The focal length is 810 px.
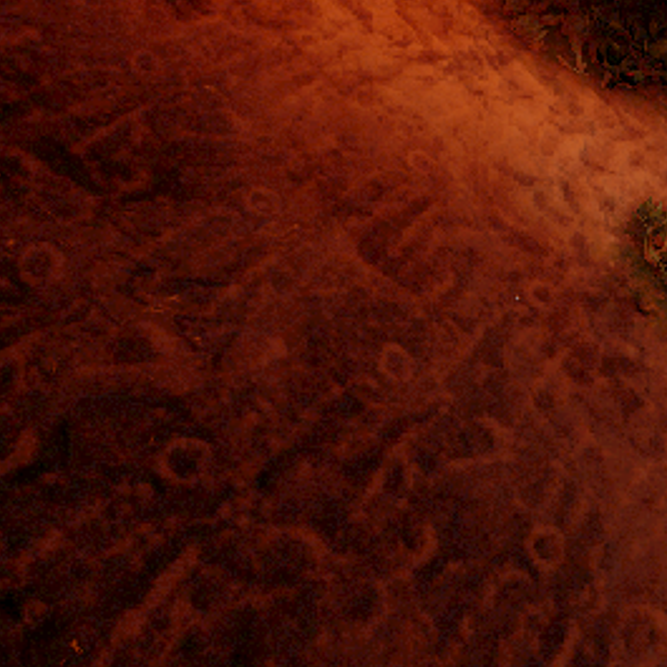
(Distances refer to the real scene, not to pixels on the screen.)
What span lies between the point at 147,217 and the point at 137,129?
54 cm

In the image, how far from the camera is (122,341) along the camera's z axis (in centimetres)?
314

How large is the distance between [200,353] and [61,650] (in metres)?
1.18

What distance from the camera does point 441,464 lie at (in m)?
3.14

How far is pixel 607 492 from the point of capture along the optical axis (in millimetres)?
3265

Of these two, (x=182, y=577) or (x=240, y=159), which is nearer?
(x=182, y=577)

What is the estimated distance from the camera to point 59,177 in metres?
3.57

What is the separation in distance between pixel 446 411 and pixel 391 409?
0.24 metres

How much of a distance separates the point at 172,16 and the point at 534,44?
2375 mm

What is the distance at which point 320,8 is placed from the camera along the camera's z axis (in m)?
4.96

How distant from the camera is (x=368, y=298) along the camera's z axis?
11.8ft

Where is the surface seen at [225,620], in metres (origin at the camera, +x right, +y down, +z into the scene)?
(-0.33, 0.92, 2.57)

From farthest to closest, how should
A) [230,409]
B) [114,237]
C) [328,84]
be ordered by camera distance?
[328,84] → [114,237] → [230,409]

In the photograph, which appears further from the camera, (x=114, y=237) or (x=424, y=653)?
(x=114, y=237)

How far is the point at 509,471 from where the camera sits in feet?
10.5

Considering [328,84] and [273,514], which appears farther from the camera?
[328,84]

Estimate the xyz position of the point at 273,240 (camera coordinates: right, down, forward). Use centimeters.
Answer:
(-24, -39, 367)

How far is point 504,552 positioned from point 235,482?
1039mm

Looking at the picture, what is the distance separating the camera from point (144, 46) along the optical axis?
4.28 metres

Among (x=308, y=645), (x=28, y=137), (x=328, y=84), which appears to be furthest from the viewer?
(x=328, y=84)

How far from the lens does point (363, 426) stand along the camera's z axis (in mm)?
3157

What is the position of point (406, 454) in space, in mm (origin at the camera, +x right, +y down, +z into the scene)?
(299, 480, 3110)

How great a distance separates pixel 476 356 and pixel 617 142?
2295 millimetres
